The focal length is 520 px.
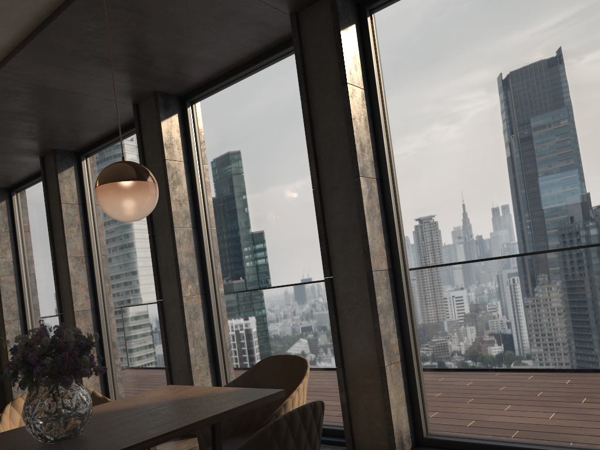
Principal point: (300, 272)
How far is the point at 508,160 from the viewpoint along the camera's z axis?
2.96m

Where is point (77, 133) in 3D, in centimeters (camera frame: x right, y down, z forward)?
(-228, -142, 531)

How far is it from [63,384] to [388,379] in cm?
207

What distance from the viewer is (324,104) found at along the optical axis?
134 inches

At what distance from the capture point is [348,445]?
11.3ft

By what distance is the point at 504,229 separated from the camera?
3.00m

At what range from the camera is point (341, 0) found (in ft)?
10.9

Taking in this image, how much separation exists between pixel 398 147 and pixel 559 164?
99cm

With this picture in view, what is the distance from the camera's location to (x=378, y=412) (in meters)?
3.30

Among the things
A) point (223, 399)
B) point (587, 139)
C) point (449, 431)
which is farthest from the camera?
point (449, 431)

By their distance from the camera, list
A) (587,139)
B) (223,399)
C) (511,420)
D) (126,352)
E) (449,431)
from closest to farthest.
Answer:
(223,399)
(587,139)
(511,420)
(449,431)
(126,352)

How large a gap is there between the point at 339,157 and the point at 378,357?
4.29ft

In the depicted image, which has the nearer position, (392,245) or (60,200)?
(392,245)

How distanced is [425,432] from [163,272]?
2.63m

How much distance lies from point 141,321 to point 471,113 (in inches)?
150

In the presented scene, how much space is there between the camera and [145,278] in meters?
5.28

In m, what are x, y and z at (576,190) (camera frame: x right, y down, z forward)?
(1.47, -0.43, 2.75)

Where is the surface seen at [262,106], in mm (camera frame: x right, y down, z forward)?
(-296, -1318, 4120)

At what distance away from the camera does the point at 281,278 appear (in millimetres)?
4110

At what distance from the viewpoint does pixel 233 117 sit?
4335 millimetres

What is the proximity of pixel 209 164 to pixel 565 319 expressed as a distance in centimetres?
308

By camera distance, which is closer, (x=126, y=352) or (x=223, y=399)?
(x=223, y=399)

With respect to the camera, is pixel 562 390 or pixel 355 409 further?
pixel 355 409
